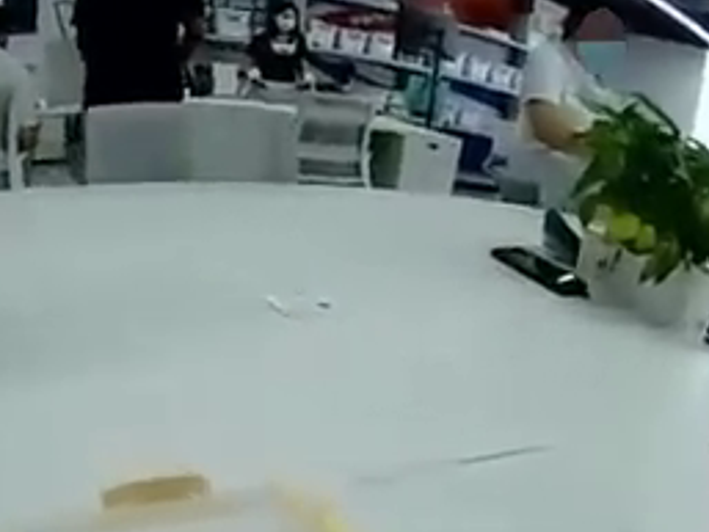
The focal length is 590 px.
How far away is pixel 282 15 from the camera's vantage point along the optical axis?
5234 mm

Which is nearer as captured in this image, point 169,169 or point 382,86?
point 169,169

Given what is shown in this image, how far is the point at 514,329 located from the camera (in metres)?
0.67

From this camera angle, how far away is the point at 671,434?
1.687 feet

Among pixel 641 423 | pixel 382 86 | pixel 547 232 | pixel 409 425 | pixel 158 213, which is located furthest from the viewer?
pixel 382 86

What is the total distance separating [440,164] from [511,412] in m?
3.44

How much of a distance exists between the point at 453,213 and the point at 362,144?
8.084ft

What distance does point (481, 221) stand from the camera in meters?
1.21

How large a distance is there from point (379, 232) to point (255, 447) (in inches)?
24.36

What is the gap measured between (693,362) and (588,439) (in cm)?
38.0

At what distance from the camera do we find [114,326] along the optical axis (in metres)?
0.50

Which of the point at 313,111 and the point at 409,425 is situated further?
the point at 313,111

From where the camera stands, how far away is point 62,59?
3460 mm

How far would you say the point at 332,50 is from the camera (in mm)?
5289

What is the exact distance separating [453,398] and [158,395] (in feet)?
0.81

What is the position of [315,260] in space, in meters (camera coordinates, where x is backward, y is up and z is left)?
(-0.766, 0.007, 0.050)

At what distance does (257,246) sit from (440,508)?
0.50 m

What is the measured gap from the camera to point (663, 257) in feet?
2.60

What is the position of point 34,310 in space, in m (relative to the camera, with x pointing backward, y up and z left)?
(-0.510, -0.032, 0.310)

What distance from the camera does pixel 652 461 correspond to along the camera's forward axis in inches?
18.03

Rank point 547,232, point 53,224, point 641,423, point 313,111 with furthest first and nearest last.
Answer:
point 313,111, point 547,232, point 53,224, point 641,423

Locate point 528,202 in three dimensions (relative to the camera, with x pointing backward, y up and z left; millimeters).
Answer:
(-1707, 206, -522)

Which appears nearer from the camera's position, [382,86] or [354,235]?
[354,235]
